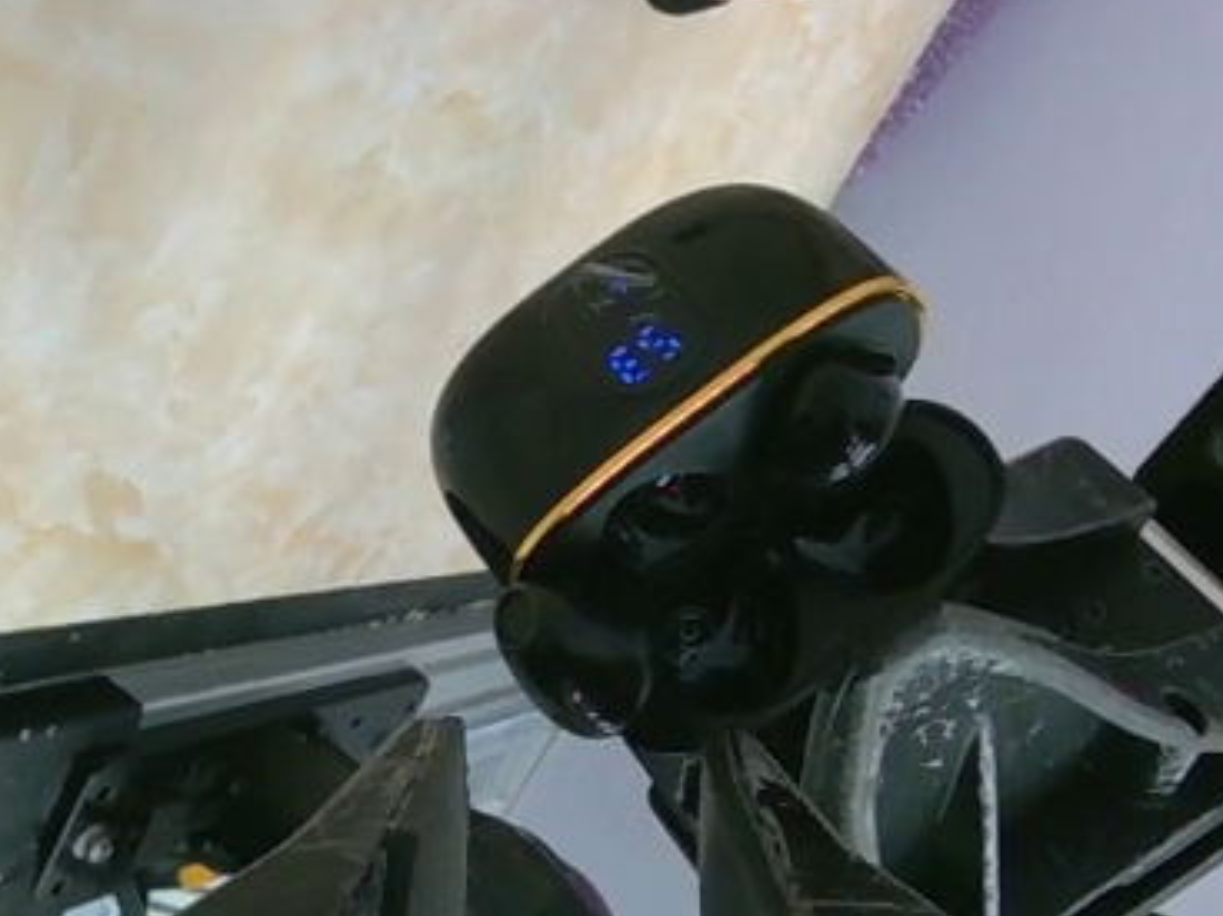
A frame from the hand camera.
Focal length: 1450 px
[request] What gripper opening do I need for the black earbud near <581, 667>?
[reply] 0.01 m.
[request] So how long's the black earbud near <581, 667>?
[reply] 0.02 m.
[request] Checking: how far is the black earbud near <581, 667> from my camera right now?
[reply] 0.15 m.
